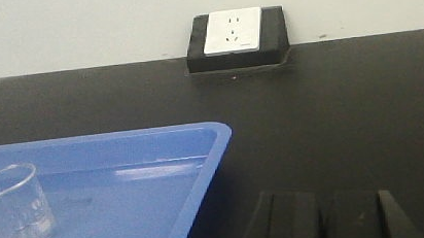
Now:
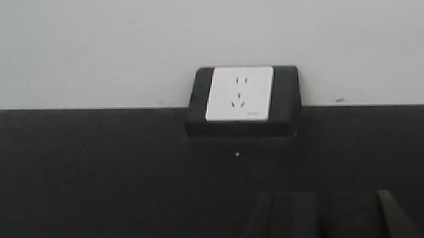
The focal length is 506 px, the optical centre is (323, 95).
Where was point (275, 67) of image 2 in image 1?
[263, 8]
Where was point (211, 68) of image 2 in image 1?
[206, 15]
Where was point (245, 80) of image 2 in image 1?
[237, 19]
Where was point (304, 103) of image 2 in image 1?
[290, 40]
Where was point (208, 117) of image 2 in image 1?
[206, 52]
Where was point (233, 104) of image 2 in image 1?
[227, 39]
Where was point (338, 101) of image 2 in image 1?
[321, 37]
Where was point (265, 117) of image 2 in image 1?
[256, 47]
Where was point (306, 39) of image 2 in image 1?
out of view
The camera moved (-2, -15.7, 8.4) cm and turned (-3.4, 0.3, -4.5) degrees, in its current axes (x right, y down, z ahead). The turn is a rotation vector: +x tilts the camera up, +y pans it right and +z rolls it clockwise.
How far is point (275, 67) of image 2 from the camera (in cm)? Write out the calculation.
Same point in image 1: (263, 8)
Lens distortion: small
With the camera's turn undone = (263, 8) rotated by (3.4, -0.3, 4.5) degrees = (268, -28)
Shift in y = -28 − 67 = -95 px
Pixels from centre = -28 − 95 = -123 px
Depth = (focal length × move down − pixels from centre × move ahead) ÷ shift = (506 × (-15.7) − (-123) × 8.4) ÷ (-95) = (-7944.2 − (-1033.2)) ÷ (-95) = -6911 ÷ (-95) = 72.7 cm
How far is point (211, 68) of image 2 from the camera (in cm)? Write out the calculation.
Same point in image 1: (206, 15)
Lens distortion: small
With the camera's turn undone = (206, 15) rotated by (3.4, -0.3, 4.5) degrees = (210, -25)
Shift in y = -25 − 68 = -93 px
Pixels from centre = -25 − 95 = -120 px
Depth = (focal length × move down − pixels from centre × move ahead) ÷ shift = (506 × (-15.7) − (-120) × 8.4) ÷ (-93) = (-7944.2 − (-1008)) ÷ (-93) = -6936.2 ÷ (-93) = 74.6 cm
